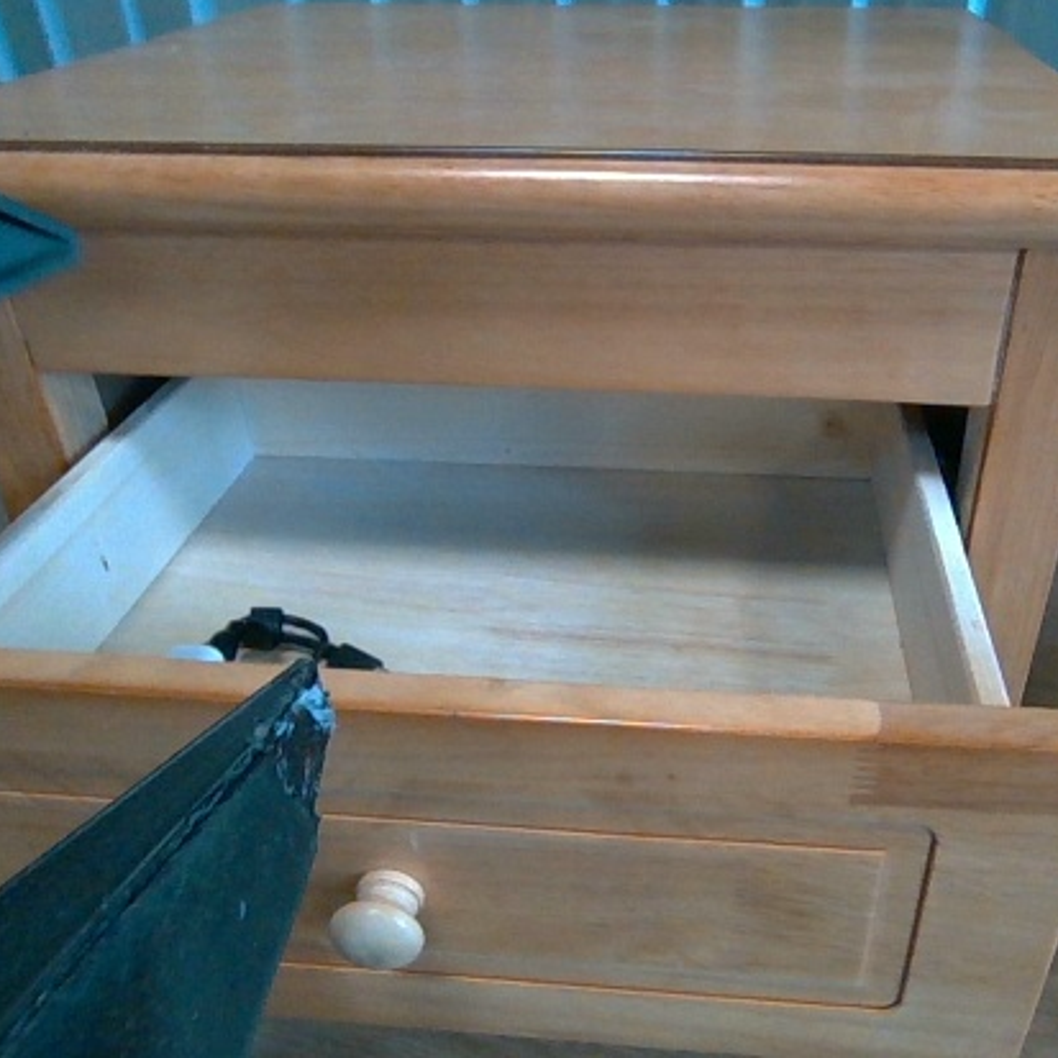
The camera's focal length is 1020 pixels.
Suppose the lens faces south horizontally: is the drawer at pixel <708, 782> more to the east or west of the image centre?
West
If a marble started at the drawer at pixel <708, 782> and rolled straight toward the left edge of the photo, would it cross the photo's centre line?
Yes
